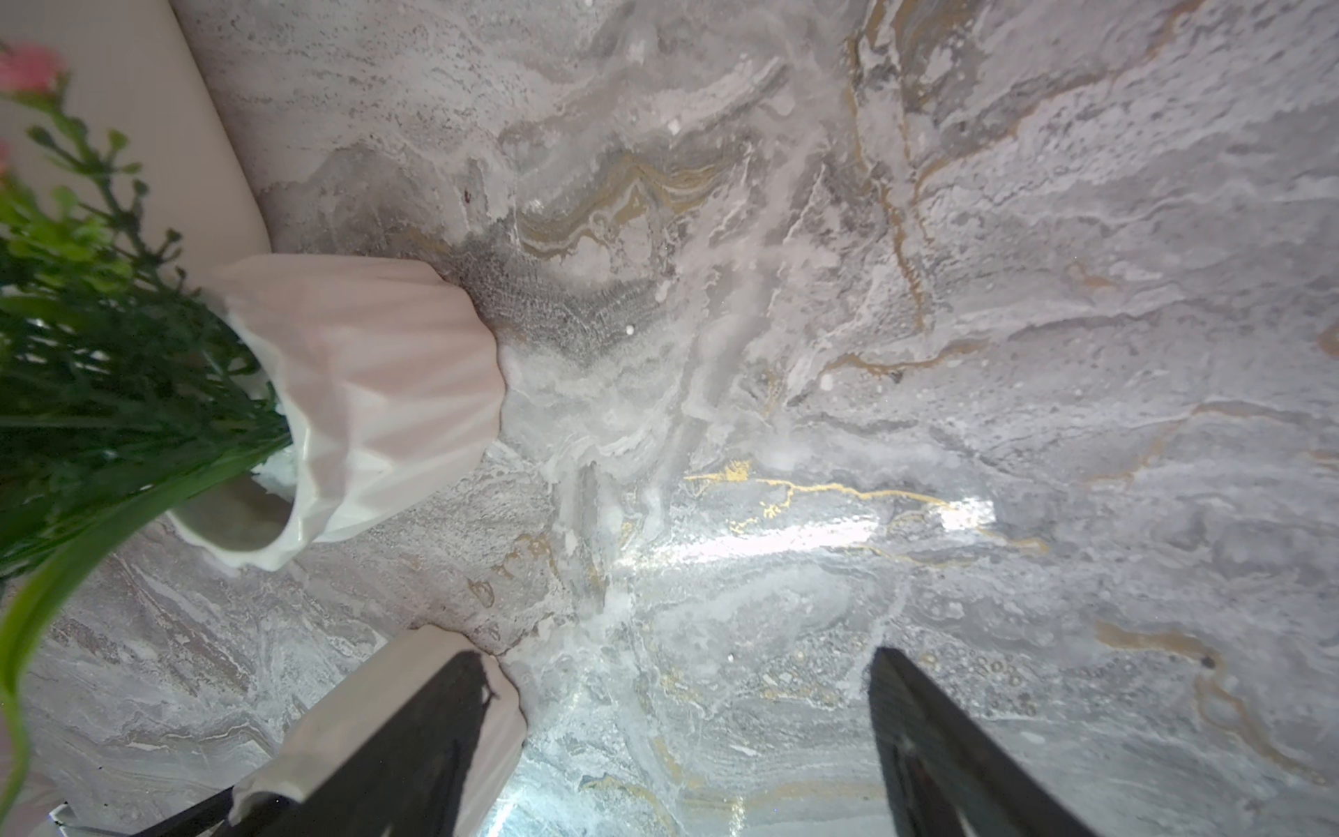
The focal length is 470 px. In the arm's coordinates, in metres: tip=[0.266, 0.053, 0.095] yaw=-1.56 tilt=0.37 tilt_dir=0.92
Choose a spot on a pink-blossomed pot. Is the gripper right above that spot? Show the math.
Pink-blossomed pot: at (375, 390)
Going straight down, the gripper lands at: (741, 499)
Error right in the picture ≈ -0.100 m
Error up in the picture ≈ 0.044 m
Picture right, in the arm's axes = (cos(yaw), sin(yaw)) = (cos(-1.56), sin(-1.56)) = (0.011, -1.000)
Picture up, in the arm's axes = (-sin(yaw), cos(yaw)) = (1.000, 0.011)
Move = error right · picture right + error up · picture up = -0.100 · (0.011, -1.000) + 0.044 · (1.000, 0.011) = (0.043, 0.100) m
New position = tip + move = (0.266, 0.053) + (0.043, 0.100) = (0.309, 0.153) m
Length of the move = √(0.043² + 0.100²) = 0.109 m
Lined up (within 0.02 m)? 0.109 ≥ 0.02, so no
